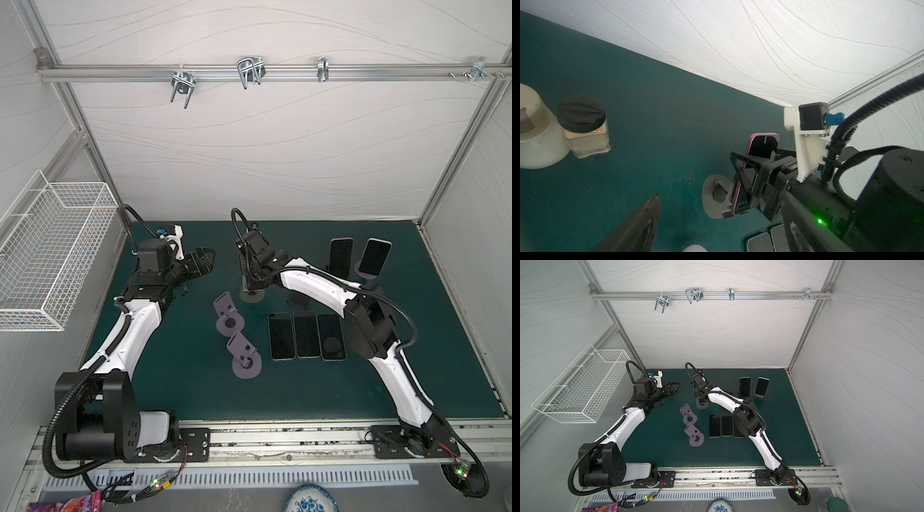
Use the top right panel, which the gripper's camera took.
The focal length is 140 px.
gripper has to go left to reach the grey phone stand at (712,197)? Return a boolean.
True

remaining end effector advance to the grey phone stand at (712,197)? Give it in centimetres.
About 14.3 centimetres along the axis.

